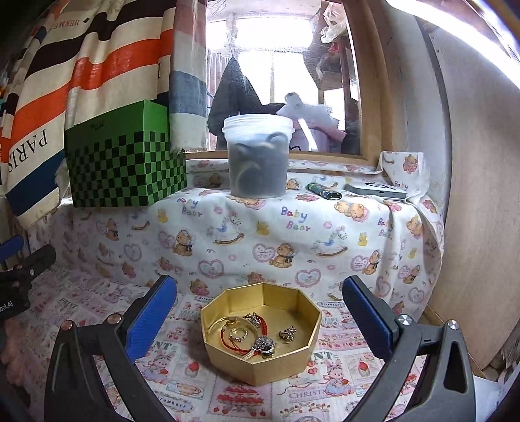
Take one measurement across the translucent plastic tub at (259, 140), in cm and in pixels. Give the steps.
True size ≈ 7.6 cm
Edge pixels: (228, 156), (287, 156)
Size in pixels = 287 - 228 = 59 px
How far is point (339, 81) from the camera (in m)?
0.37
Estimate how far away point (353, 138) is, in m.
0.40
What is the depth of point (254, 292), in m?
0.24
